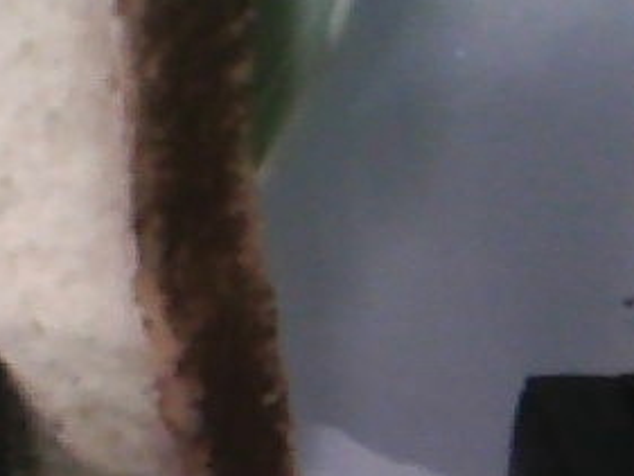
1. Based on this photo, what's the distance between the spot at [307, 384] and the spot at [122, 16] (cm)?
They're about 7.0 centimeters apart.
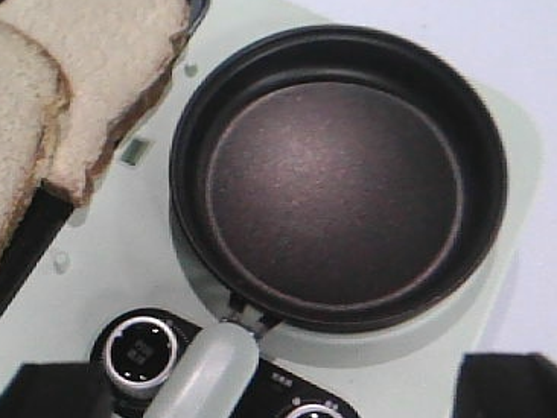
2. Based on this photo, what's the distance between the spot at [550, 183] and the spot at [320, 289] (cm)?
They're about 18.2 centimeters apart.
